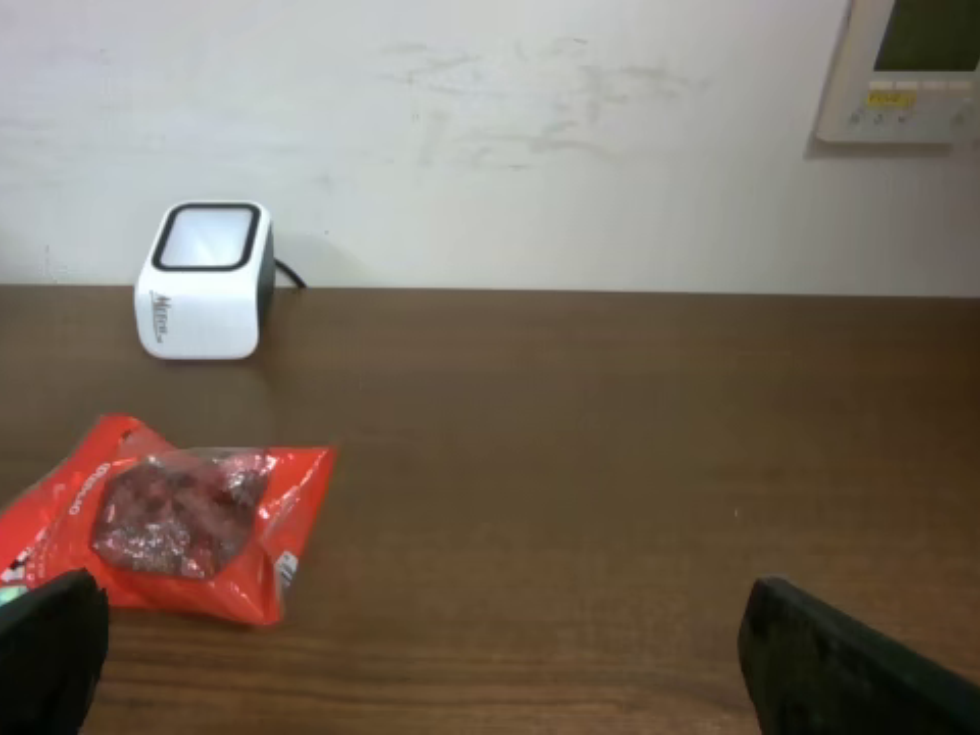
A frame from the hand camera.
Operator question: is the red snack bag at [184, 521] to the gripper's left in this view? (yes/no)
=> Yes
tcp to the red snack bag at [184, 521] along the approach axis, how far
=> ~0.164 meters
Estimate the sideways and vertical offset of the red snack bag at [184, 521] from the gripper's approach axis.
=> 0.105 meters left, 0.113 meters down
